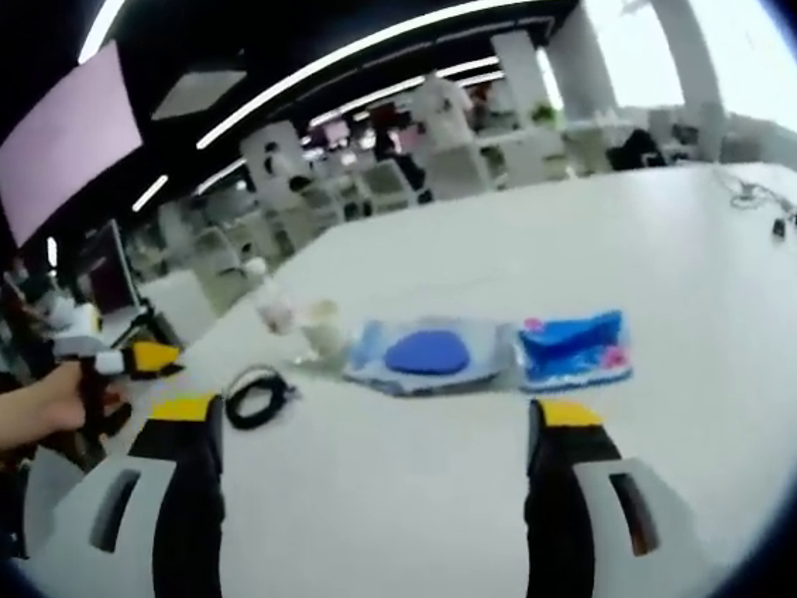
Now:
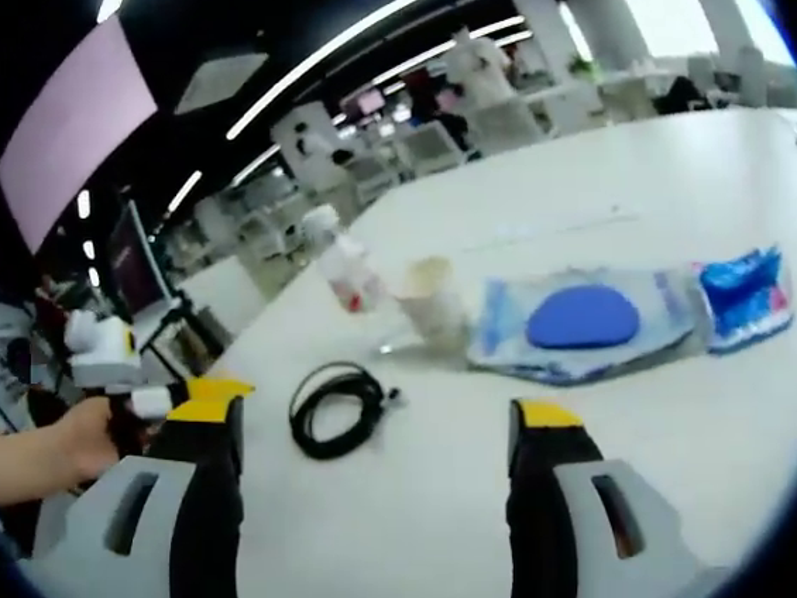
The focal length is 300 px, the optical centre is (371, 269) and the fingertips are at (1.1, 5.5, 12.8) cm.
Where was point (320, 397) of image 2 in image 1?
[247, 389]
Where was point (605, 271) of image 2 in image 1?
[460, 321]
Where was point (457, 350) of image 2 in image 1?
[339, 365]
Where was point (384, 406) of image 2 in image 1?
[285, 397]
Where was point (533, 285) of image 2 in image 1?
[402, 326]
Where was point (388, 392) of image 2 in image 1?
[289, 388]
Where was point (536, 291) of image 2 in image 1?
[402, 330]
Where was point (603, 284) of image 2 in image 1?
[451, 330]
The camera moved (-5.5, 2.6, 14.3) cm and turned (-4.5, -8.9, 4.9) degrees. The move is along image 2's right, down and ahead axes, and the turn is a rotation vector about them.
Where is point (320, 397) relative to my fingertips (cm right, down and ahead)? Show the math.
Match in image 1: (247, 389)
Lens distortion: too large to triangulate
Depth ≈ 30.6 cm
Right of the camera ≈ -5.6 cm
Down from the camera ≈ 14.0 cm
Offset = (right, down, depth) − fingertips = (-5.6, 14.0, 30.6) − (1.1, 5.5, 12.8) = (-6.7, 8.5, 17.8) cm
Between the fingers? no
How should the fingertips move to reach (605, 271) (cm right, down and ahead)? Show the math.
Match in image 1: (460, 321)
Lens distortion: too large to triangulate
Depth ≈ 23.6 cm
Right of the camera ≈ 23.7 cm
Down from the camera ≈ 0.2 cm
Offset = (right, down, depth) − fingertips = (23.7, 0.2, 23.6) − (1.1, 5.5, 12.8) = (22.6, -5.3, 10.8) cm
Between the fingers? no
